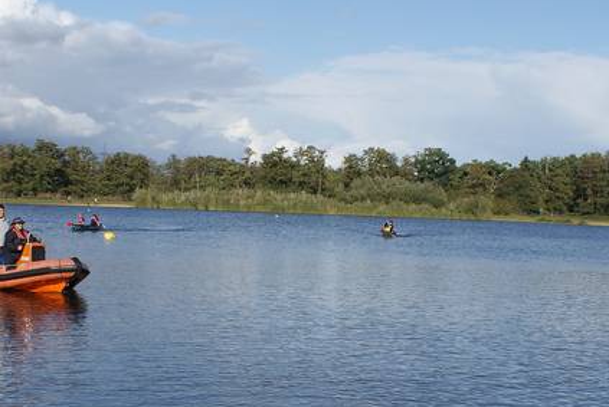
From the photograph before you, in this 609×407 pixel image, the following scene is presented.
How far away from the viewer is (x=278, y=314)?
25.1 meters

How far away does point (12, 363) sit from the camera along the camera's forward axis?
16.8m

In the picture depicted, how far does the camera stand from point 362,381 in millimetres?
16444

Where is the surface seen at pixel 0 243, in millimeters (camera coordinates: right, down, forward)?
(-7927, 1052, 25832)

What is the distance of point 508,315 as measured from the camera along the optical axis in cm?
2688

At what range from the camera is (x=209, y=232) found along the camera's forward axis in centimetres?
6884

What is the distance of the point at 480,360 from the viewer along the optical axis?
19039 mm

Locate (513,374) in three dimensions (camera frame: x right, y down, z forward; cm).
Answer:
(363, 300, 1764)

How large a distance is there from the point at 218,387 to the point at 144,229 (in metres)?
55.1

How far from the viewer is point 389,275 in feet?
128

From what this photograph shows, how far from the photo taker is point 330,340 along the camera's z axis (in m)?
21.0

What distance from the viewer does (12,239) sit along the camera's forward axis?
26.0 metres

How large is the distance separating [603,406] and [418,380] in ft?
9.76

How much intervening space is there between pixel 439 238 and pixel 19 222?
5174 centimetres

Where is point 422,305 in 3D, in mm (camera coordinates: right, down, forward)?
(3303, 2902, 28483)
